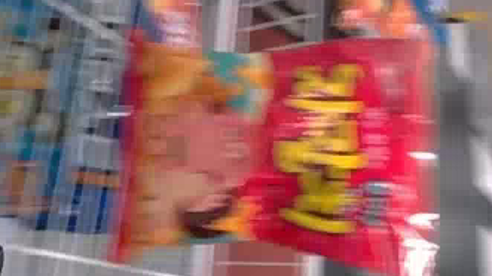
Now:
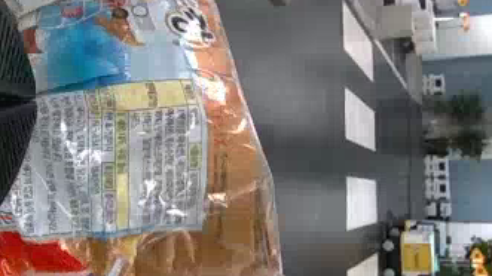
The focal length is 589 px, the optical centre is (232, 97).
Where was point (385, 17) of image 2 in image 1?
out of view
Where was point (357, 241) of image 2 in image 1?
out of view
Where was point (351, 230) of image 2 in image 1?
out of view
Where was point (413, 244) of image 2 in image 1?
out of view
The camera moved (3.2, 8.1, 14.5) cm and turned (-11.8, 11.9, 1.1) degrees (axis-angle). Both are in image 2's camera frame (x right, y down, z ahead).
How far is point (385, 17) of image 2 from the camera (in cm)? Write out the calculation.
Same point in image 1: out of view, so can't triangulate
Depth ≈ 744.6 cm
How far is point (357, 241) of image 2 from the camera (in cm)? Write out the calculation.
Same point in image 1: out of view, so can't triangulate
Depth ≈ 607.8 cm
